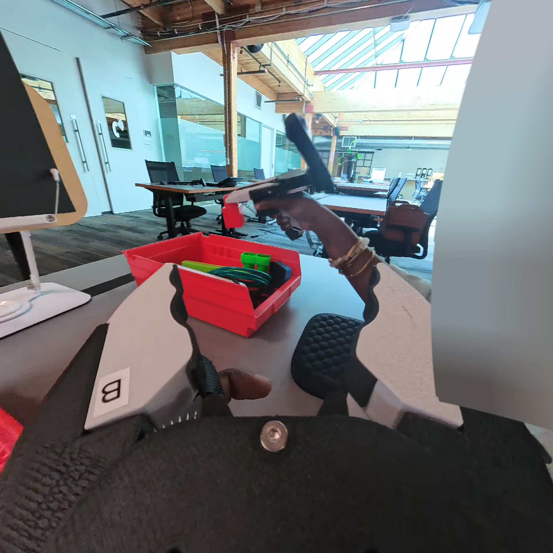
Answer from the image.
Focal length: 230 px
Point (x=196, y=23) sits 3.94m from the camera.
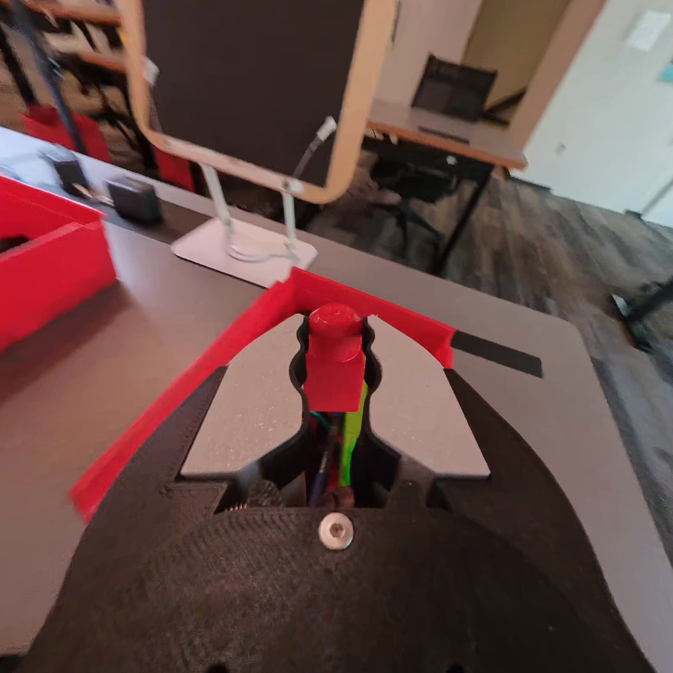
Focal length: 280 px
Point (x=42, y=75) sits 0.64m from the camera.
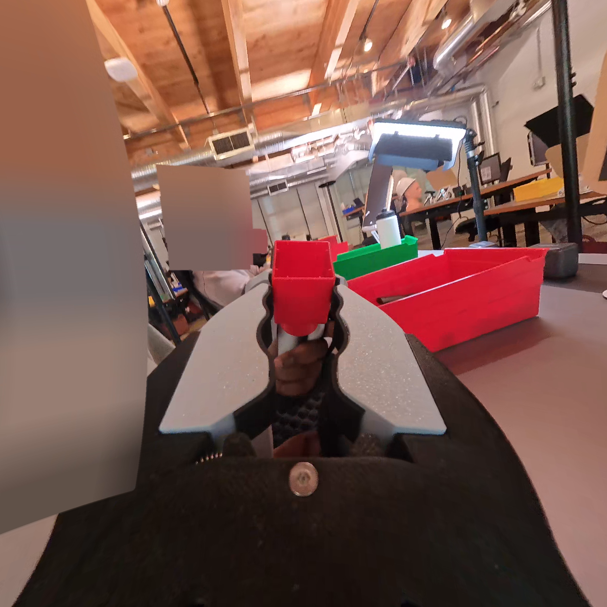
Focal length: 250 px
Point (x=107, y=28) sits 2.37m from the camera.
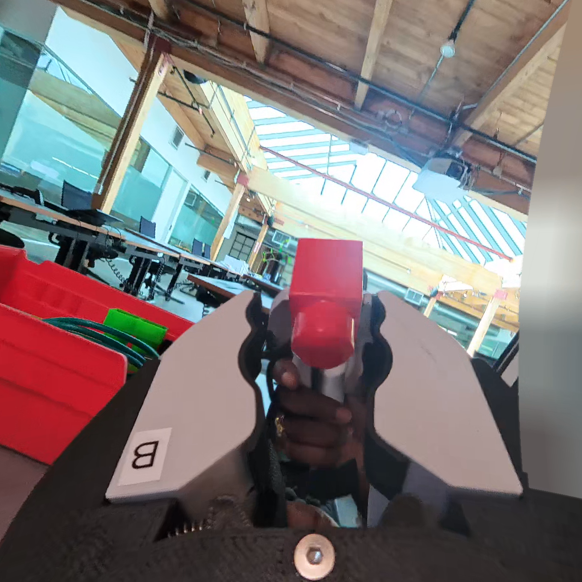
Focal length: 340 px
Point (x=366, y=337) sits 0.19m from the camera.
